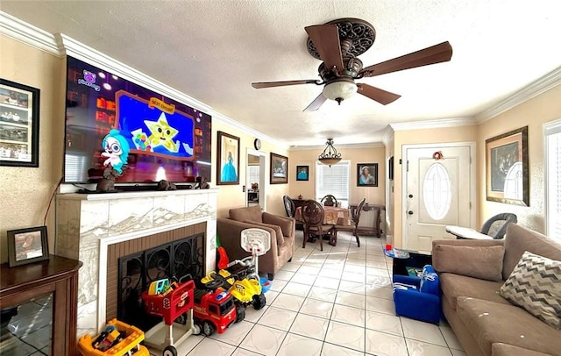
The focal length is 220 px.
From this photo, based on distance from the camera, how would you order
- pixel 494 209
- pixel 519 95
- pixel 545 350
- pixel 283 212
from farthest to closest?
pixel 283 212, pixel 494 209, pixel 519 95, pixel 545 350

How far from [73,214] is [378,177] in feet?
19.2

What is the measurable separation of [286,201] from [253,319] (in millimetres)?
3285

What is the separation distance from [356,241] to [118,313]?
4.38 m

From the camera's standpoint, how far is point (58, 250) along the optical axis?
162 centimetres

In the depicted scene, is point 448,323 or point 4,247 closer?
point 4,247

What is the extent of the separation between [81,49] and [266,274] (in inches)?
122

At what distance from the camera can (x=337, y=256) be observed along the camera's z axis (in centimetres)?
402

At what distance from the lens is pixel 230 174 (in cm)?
379

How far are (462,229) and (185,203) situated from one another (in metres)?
3.71

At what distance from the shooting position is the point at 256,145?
15.2ft

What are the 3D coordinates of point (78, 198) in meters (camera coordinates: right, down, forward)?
(-1.39, 0.14, 1.53)

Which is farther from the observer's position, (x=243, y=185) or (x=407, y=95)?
(x=243, y=185)

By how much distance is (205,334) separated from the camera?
196 centimetres

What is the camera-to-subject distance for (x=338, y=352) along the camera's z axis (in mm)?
1746

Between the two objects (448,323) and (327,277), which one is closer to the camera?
(448,323)

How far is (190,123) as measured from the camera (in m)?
2.82

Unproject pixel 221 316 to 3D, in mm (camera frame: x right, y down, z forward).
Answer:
(-511, 1192, 1911)

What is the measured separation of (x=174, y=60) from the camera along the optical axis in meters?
1.90

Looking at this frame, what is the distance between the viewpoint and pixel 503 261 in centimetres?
206

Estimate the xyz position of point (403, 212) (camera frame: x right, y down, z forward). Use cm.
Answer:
(218, 61, 391)

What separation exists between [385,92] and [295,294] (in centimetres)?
235

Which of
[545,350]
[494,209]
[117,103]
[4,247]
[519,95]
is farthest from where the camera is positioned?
[494,209]
